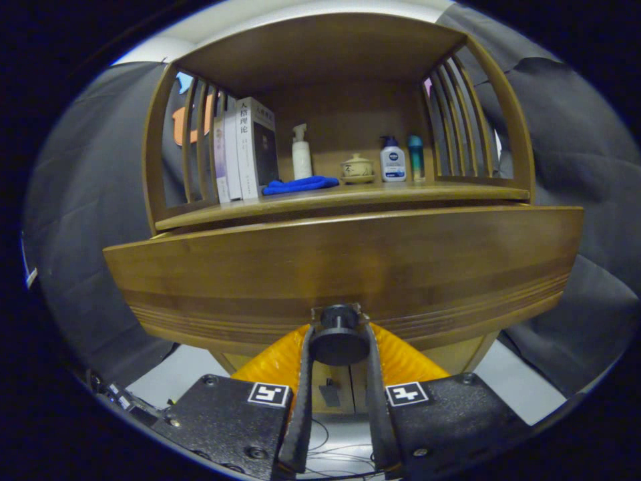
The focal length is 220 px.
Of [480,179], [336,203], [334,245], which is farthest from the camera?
[480,179]

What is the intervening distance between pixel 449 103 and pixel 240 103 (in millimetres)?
449

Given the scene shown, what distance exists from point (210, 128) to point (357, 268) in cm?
46.4

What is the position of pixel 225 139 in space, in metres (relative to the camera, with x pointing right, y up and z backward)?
(-0.209, 0.243, -0.376)

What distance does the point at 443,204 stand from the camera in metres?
0.195

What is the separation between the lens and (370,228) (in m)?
0.130

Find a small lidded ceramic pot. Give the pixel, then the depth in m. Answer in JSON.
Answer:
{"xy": [357, 168], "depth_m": 0.450}

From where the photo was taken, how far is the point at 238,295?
0.156m

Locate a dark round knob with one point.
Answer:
(338, 334)

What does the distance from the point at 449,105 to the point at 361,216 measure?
17.22 inches

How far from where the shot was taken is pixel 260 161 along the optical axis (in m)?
0.425

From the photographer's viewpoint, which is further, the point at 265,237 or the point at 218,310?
the point at 218,310

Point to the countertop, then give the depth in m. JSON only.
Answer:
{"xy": [444, 192], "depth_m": 0.193}

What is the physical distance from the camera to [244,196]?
422 mm

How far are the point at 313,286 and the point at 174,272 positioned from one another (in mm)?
128

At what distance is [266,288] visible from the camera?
15.1 cm

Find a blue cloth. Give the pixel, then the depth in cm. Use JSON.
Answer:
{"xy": [300, 185], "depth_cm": 42.0}

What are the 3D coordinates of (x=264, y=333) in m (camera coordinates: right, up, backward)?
(-0.050, -0.090, -0.163)

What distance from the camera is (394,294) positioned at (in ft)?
0.469

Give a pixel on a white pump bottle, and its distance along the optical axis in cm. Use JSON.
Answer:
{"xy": [301, 153], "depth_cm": 46.7}

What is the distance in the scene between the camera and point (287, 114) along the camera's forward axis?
478 mm

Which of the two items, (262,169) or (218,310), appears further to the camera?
(262,169)

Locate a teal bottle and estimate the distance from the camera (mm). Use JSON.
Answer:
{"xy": [416, 156], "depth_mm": 462}
